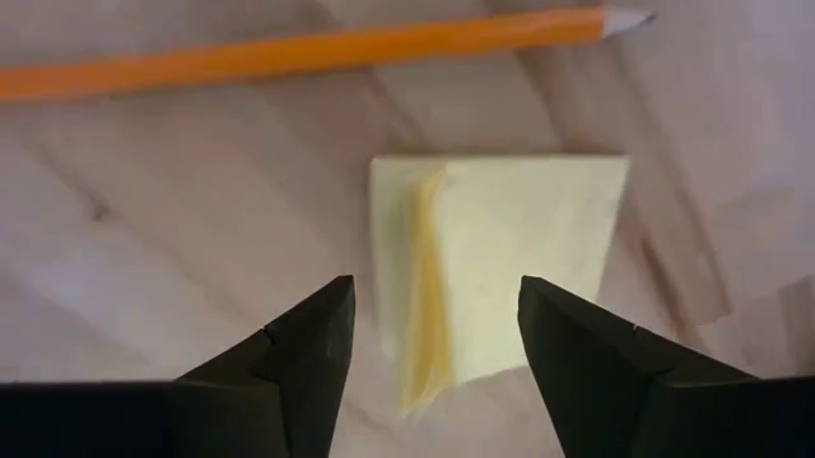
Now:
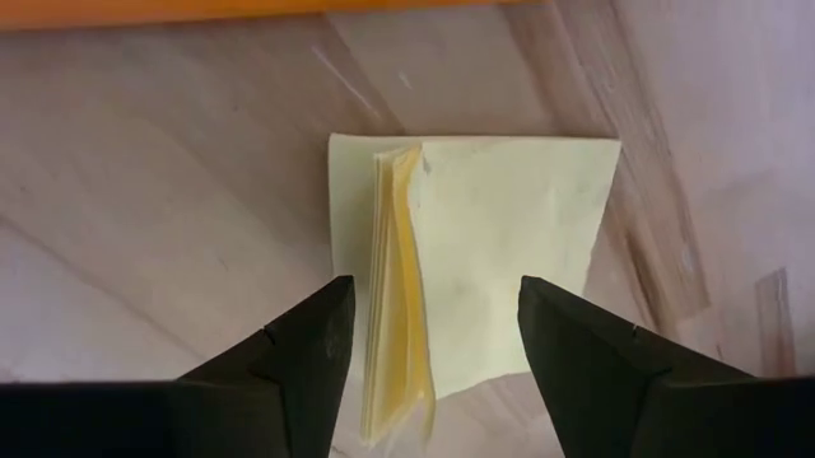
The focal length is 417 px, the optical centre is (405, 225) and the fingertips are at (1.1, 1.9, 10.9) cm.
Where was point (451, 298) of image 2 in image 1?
[473, 295]
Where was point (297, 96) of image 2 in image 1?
[347, 127]
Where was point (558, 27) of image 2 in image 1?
[566, 66]
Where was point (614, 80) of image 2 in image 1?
[620, 105]
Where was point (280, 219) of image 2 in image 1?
[333, 226]
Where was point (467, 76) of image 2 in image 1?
[488, 107]
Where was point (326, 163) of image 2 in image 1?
[368, 181]
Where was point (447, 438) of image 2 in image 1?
[472, 419]
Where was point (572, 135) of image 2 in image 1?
[583, 152]
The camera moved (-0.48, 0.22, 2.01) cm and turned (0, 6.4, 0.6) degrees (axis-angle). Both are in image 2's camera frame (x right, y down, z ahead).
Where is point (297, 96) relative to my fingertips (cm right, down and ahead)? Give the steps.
Match in image 1: (347, 127)
Lens distortion: small
With the camera's turn undone = (347, 127) rotated by (0, -6.4, -0.6) degrees = (298, 126)
Disparity in y = 126 - 96 = 30 px
Pixels from centre = 126 - 225 = -99 px
Depth = (focal length · move down - pixels from centre · move ahead) / disparity = (417 · 0.22 - (-99) · 2.01) / 30 = (91.74 - (-198.99)) / 30 = 290.73 / 30 = 9.7 cm
Right of the camera = (x - centre x) · depth / focal length = (297 - 405) · 9.7 / 417 = -2.5 cm
Down from the camera = (y - centre y) · depth / focal length = (96 - 225) · 9.7 / 417 = -3.0 cm
Offset = (right, down, depth) - fingertips = (-2.5, -3.0, 9.7) - (1.1, 1.9, 10.9) = (-3.6, -4.9, -1.2) cm
Between the fingers? no
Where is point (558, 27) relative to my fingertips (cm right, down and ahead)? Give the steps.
Match in image 1: (566, 66)
Lens distortion: small
With the camera's turn undone = (566, 66) rotated by (0, -6.4, -0.6) degrees = (513, 70)
Disparity in x = 513 - 558 = -45 px
Pixels from centre = 513 - 405 = 108 px
Depth = (focal length · move right - pixels from centre · move ahead) / disparity = (417 · (-0.48) - 108 · 2.01) / (-45) = (-200.16 - 217.08) / (-45) = -417.24 / (-45) = 9.3 cm
Right of the camera = (x - centre x) · depth / focal length = (558 - 405) · 9.3 / 417 = 3.4 cm
Down from the camera = (y - centre y) · depth / focal length = (27 - 225) · 9.3 / 417 = -4.4 cm
Offset = (right, down, depth) - fingertips = (3.4, -4.4, 9.3) - (1.1, 1.9, 10.9) = (2.3, -6.3, -1.6) cm
Between the fingers? no
